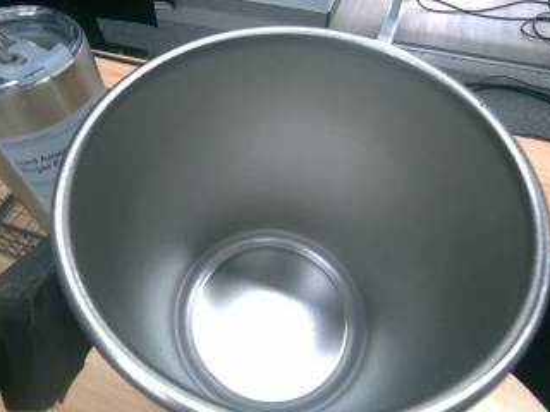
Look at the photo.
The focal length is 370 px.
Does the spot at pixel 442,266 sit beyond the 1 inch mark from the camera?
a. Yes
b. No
a. Yes
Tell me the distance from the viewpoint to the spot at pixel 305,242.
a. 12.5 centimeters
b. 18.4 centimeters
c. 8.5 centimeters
a. 12.5 centimeters
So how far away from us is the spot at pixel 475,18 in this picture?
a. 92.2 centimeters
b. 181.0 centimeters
b. 181.0 centimeters
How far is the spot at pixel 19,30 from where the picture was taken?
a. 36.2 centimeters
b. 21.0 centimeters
b. 21.0 centimeters
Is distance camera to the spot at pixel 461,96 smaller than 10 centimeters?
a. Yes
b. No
a. Yes
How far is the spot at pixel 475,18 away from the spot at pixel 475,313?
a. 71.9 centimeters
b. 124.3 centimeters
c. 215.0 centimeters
c. 215.0 centimeters
